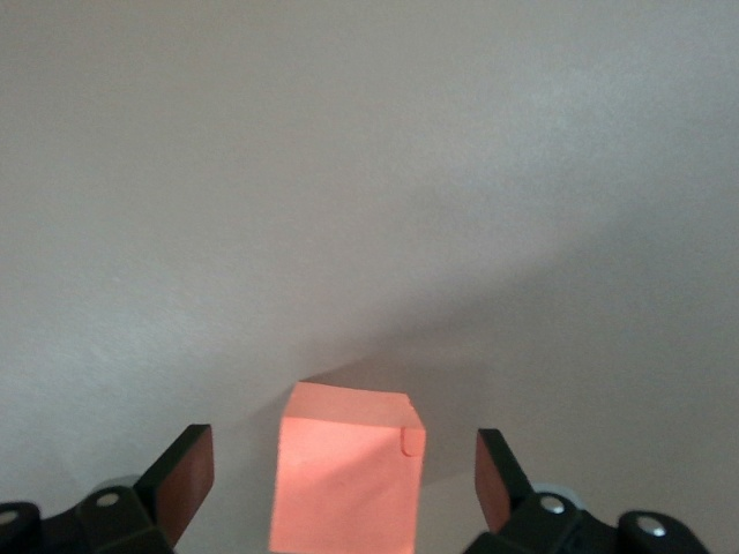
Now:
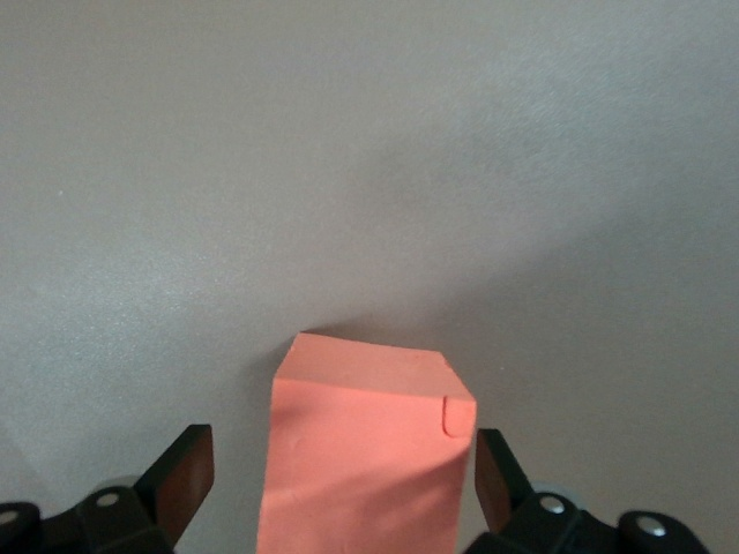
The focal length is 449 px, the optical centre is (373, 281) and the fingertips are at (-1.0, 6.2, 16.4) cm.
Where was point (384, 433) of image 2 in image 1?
[360, 455]
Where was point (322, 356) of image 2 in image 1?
[316, 399]
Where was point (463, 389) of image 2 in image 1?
[418, 421]
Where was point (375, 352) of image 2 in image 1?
[356, 395]
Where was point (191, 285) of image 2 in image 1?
[213, 344]
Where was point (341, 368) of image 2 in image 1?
[330, 408]
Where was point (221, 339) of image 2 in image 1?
[237, 388]
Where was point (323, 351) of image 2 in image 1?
[317, 395]
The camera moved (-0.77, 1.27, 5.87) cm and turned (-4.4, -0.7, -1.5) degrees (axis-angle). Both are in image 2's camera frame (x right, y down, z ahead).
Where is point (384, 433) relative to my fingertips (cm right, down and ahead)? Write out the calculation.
In image 1: (360, 455)
Lens distortion: small
Corrected for the turn = (360, 455) rotated by (4.4, 0.7, 1.5) degrees = (362, 416)
Parallax in x = 362 − 384 = -22 px
Pixels from centre = 362 − 373 = -11 px
Depth = (focal length × move right − pixels from centre × move ahead) ÷ parallax = (449 × (-0.77) − (-11) × 5.87) ÷ (-22) = (-345.73 − (-64.57)) ÷ (-22) = -281.16 ÷ (-22) = 12.8 cm
Right of the camera = (x − centre x) × depth ÷ focal length = (384 − 373) × 12.8 ÷ 449 = 0.3 cm
Down from the camera = (y − centre y) × depth ÷ focal length = (433 − 281) × 12.8 ÷ 449 = 4.3 cm
From the fingertips = (right, down, depth) − fingertips = (0.3, 4.3, 12.8) − (-1.0, 6.2, 16.4) = (1.3, -1.9, -3.6) cm
If I closed now, would that point be between the fingertips? no
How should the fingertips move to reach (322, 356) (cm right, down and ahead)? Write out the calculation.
In image 1: (316, 399)
Lens distortion: small
Corrected for the turn = (316, 399) rotated by (4.4, 0.7, 1.5) degrees = (320, 361)
Parallax in y = 361 − 356 = 5 px, too small to triangulate
Depth by eye ≈ 16.1 cm
Right of the camera = (x − centre x) × depth ÷ focal length = (322 − 373) × 16.1 ÷ 449 = -1.8 cm
Down from the camera = (y − centre y) × depth ÷ focal length = (356 − 281) × 16.1 ÷ 449 = 2.7 cm
From the fingertips = (right, down, depth) − fingertips = (-1.8, 2.7, 16.1) − (-1.0, 6.2, 16.4) = (-0.8, -3.5, -0.3) cm
If I closed now, would that point be between the fingertips? no
